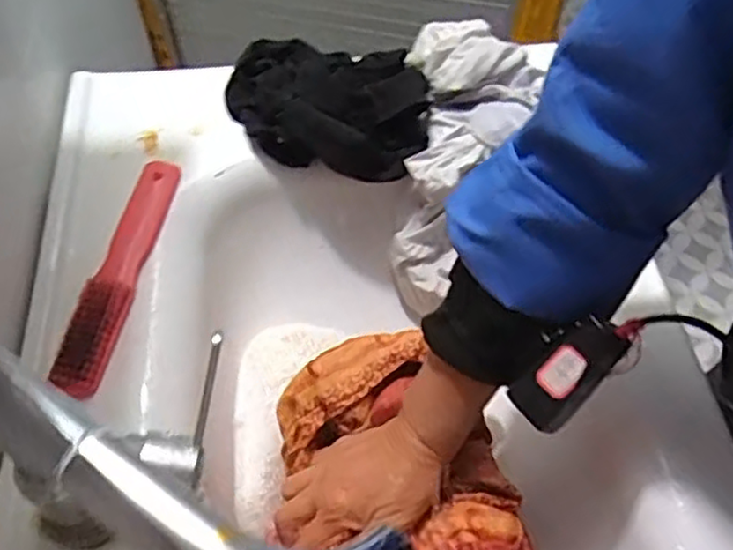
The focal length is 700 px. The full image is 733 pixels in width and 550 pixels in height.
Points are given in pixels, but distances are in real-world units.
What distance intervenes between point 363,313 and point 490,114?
0.666 ft

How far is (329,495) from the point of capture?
46.0 centimetres

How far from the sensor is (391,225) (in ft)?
2.055

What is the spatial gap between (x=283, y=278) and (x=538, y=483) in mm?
269

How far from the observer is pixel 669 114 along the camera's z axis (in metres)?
0.308

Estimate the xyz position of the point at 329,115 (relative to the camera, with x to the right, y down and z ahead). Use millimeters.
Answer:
(-30, -126, 552)

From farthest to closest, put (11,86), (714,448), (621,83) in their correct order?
(11,86)
(714,448)
(621,83)

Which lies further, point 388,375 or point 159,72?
point 159,72

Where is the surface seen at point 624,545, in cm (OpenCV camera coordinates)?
(16.7, 17.6, 46.6)

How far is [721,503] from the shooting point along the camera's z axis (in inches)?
17.44

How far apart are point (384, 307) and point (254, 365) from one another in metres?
0.127

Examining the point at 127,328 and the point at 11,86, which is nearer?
the point at 127,328

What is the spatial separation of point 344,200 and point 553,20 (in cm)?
42.0

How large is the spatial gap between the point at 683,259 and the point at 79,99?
1.648ft

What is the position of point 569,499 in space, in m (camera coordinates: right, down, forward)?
(0.145, 0.161, 0.510)

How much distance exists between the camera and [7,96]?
2.021 feet

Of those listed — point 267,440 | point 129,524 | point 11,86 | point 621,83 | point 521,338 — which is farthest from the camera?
point 11,86

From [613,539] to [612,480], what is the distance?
0.125ft

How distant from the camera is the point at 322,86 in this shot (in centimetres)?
57.3

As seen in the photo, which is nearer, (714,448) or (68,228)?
(714,448)

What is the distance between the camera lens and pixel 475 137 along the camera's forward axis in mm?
578

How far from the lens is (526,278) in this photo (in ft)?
1.275

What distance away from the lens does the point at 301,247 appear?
24.40 inches
